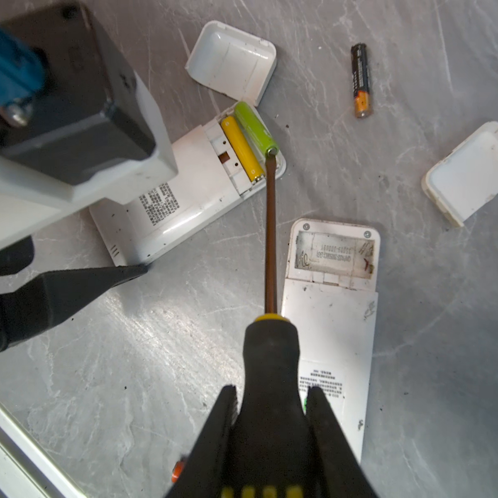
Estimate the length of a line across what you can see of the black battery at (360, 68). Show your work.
Real span ≈ 4.4 cm
Edges: (359, 42), (363, 116)
Apparent span = √((363 − 359)² + (116 − 42)²) = 74 px
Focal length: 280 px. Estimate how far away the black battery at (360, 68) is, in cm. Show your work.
Distance from the camera = focal length × real span / apparent span = 280 × 4.4 / 74 = 16.6 cm
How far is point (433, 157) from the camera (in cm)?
17.9
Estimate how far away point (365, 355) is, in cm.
15.9
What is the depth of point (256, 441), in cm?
6.8
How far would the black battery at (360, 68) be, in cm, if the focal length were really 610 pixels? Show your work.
Distance from the camera = focal length × real span / apparent span = 610 × 4.4 / 74 = 36.3 cm
